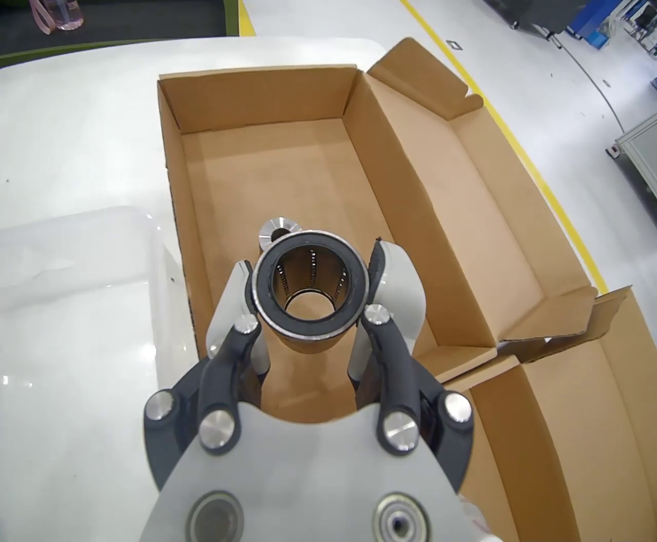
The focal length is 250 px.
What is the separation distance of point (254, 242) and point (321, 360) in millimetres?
129

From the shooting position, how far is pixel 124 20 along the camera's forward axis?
0.58 meters

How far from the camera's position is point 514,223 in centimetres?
32.9

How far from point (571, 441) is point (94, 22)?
1176 mm

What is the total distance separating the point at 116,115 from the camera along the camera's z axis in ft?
0.89

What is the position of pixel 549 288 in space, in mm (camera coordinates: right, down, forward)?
(301, 39, 303)

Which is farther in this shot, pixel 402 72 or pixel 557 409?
pixel 402 72

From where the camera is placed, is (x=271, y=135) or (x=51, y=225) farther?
(x=271, y=135)

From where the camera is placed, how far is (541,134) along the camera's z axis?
144.0 centimetres

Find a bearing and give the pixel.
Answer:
(308,314)

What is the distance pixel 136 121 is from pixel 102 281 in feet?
0.64

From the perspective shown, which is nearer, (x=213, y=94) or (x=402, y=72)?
(x=213, y=94)

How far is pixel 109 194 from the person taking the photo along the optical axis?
0.788ft

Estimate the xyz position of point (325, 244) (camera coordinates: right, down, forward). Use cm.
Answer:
(0.2, -0.7, 11.5)

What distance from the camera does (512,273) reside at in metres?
0.27

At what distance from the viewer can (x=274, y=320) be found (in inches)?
4.01

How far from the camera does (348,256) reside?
0.11 m

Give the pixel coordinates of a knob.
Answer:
(278, 229)

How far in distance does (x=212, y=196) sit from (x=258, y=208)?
0.158 feet
